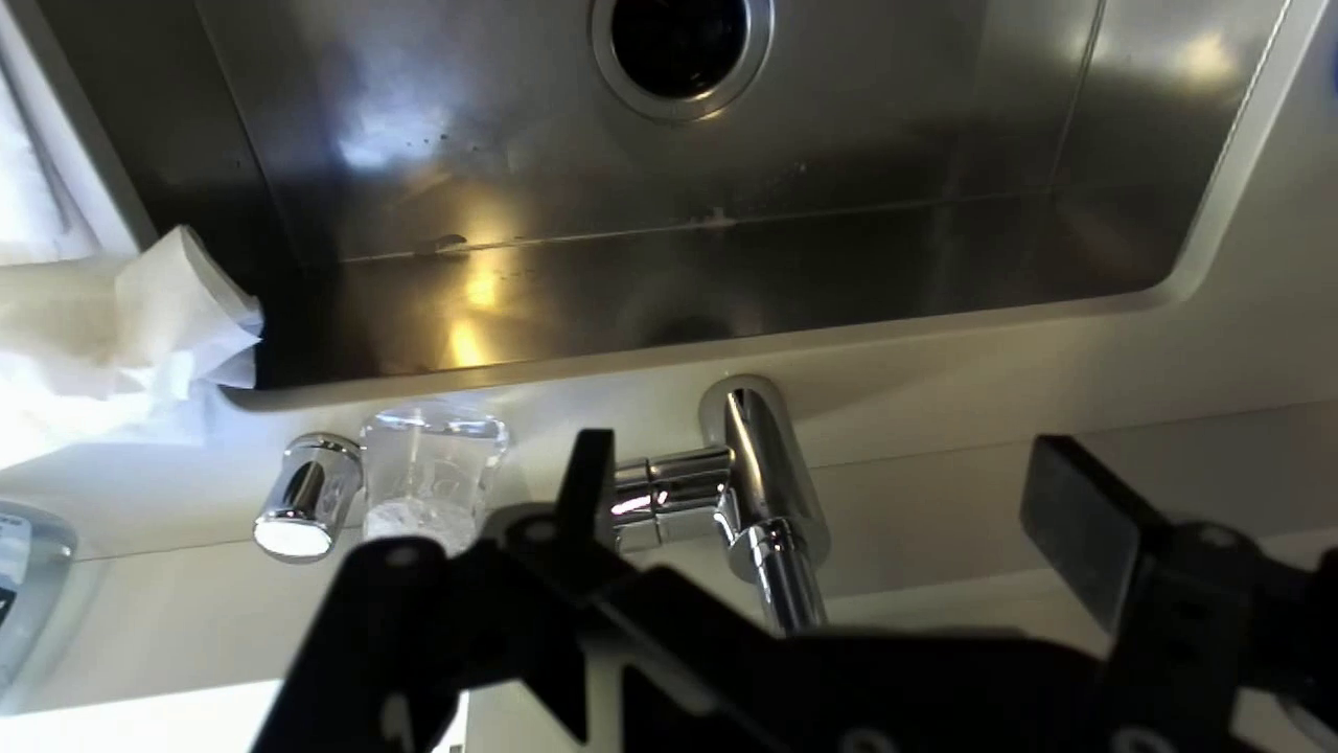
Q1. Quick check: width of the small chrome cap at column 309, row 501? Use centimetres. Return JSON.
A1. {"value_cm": 4.1}

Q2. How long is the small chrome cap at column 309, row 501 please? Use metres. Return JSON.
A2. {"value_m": 0.072}

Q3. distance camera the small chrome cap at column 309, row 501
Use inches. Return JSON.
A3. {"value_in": 16.1}

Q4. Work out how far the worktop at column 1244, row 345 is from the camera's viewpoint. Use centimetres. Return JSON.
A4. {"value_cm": 49.5}

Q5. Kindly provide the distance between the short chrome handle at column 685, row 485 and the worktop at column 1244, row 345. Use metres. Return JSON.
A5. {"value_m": 0.382}

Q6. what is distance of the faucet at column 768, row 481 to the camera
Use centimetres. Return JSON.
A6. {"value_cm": 39.3}

